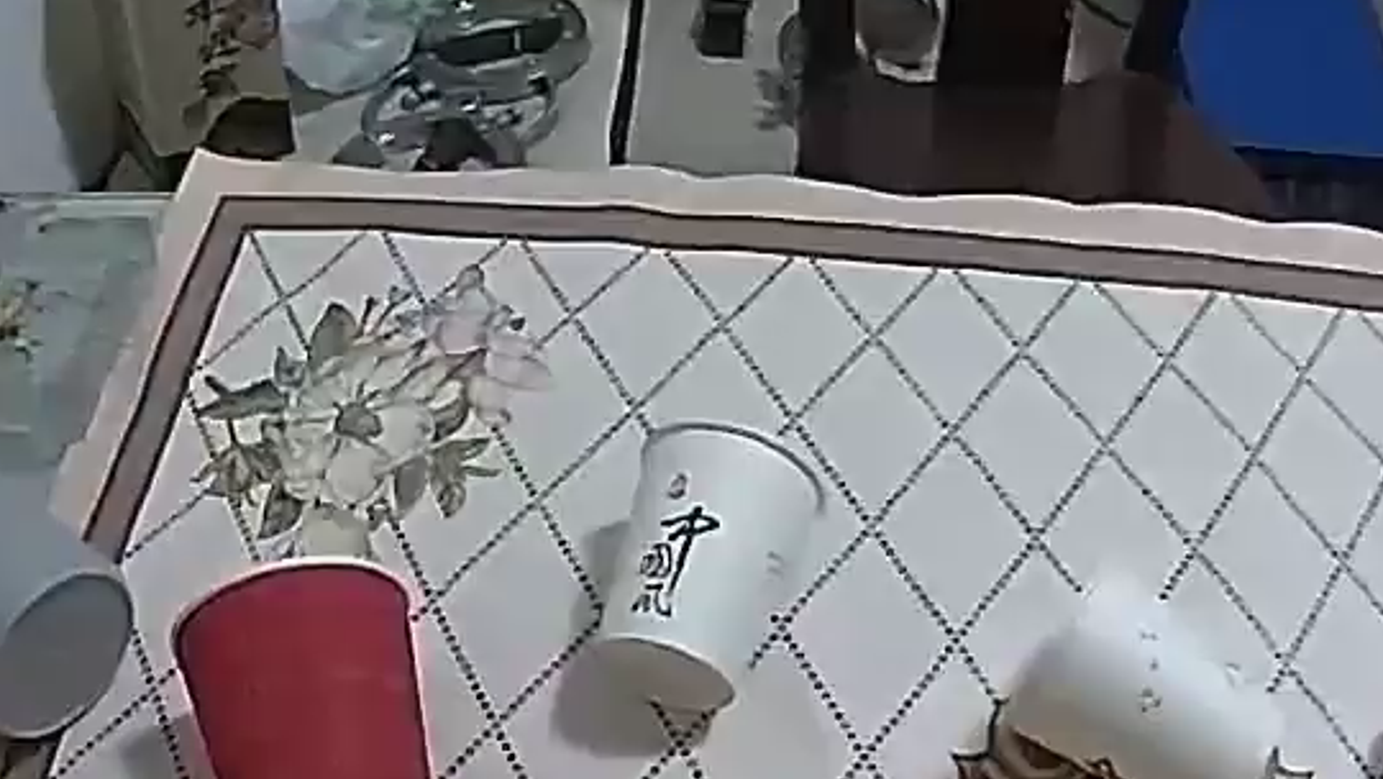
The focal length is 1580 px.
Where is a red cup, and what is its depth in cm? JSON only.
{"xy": [298, 659], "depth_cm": 51.4}
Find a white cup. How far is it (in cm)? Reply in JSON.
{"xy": [1125, 695], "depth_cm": 50.8}
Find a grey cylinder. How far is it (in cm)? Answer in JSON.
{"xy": [1, 613], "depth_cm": 53.5}
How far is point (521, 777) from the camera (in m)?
0.567
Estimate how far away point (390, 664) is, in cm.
53.3
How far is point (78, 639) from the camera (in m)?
0.568
